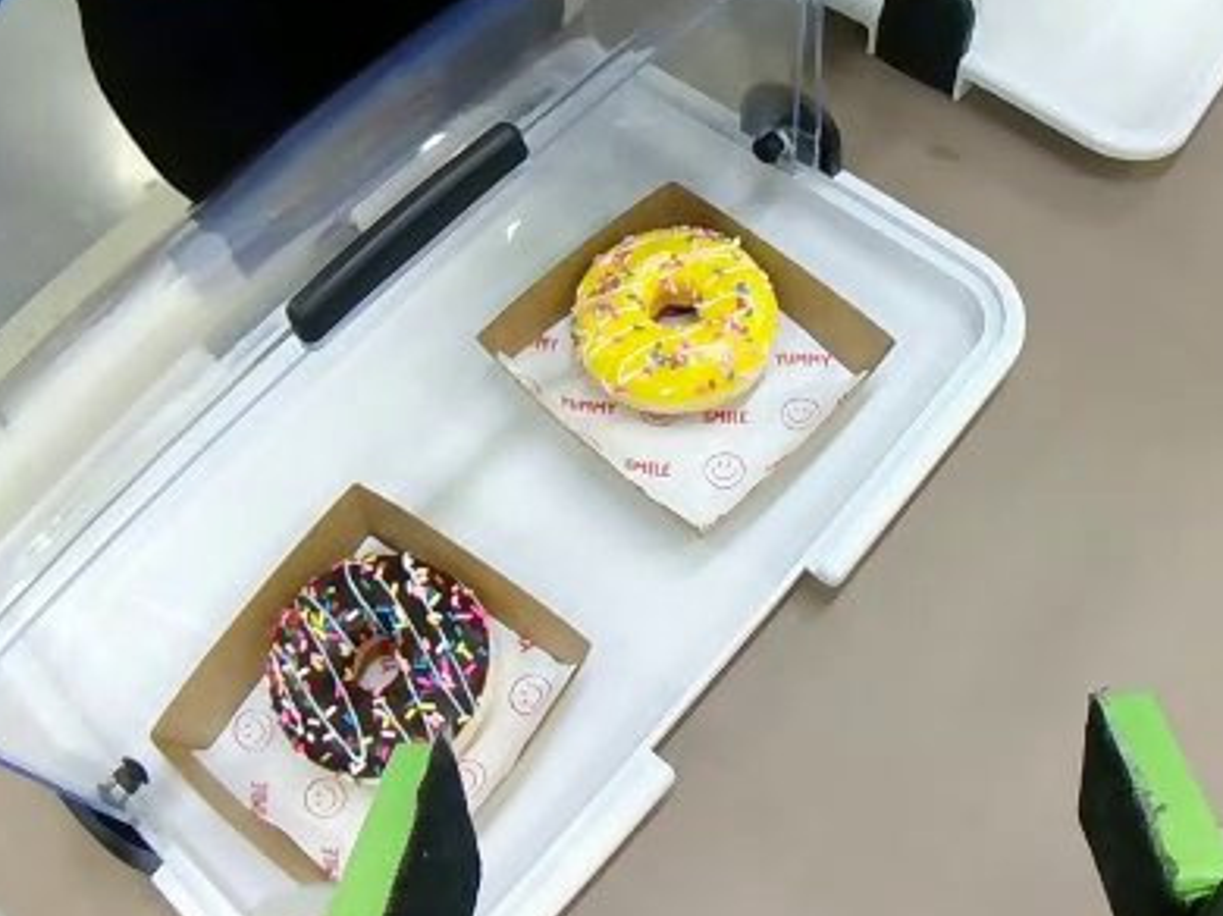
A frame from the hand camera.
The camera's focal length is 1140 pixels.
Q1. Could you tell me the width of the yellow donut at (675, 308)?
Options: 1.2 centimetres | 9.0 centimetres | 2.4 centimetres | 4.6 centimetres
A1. 9.0 centimetres

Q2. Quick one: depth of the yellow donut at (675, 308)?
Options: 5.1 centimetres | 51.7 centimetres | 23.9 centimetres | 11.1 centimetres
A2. 51.7 centimetres

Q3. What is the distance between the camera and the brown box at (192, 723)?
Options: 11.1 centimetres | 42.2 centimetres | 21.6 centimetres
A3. 42.2 centimetres

